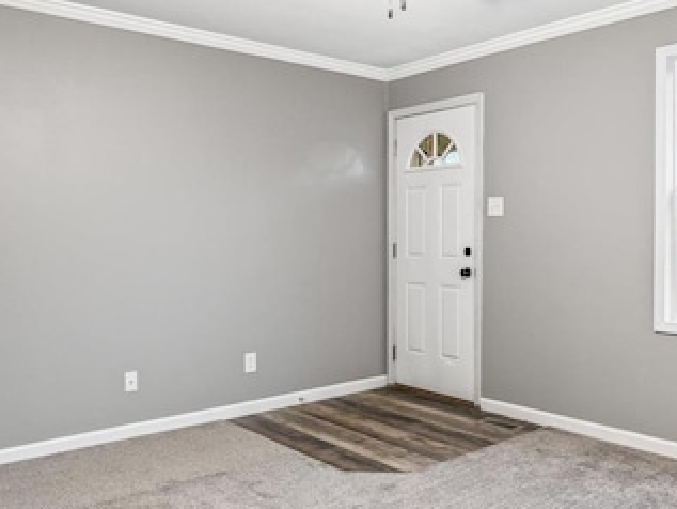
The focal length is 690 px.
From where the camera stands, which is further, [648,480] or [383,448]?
[383,448]

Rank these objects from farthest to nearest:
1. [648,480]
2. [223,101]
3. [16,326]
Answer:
[223,101]
[16,326]
[648,480]

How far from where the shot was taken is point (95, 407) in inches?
167

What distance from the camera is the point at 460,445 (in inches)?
157

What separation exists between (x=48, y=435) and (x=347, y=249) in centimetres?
235

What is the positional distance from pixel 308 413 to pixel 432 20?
106 inches

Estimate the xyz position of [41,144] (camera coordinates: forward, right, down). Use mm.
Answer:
(4009, -1636, -614)

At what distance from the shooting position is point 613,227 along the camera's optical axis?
3954mm

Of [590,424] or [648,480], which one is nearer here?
[648,480]

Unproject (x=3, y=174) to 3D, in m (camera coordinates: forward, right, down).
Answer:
(3.90, -1.79, -0.43)

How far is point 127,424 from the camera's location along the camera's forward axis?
4.34 metres

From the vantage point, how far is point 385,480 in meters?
3.48

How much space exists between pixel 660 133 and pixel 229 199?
2.72m

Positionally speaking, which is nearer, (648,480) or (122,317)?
(648,480)

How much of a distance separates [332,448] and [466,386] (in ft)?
4.31

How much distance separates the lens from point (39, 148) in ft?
13.1

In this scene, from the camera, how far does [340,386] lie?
5267 mm

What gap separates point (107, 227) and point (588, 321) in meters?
2.93

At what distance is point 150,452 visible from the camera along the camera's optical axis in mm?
4043

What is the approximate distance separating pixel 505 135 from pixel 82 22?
106 inches

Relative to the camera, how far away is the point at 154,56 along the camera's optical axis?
440cm

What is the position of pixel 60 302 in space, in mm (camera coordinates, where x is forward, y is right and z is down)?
(4106, -1562, 270)

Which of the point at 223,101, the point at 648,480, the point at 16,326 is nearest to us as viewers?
the point at 648,480
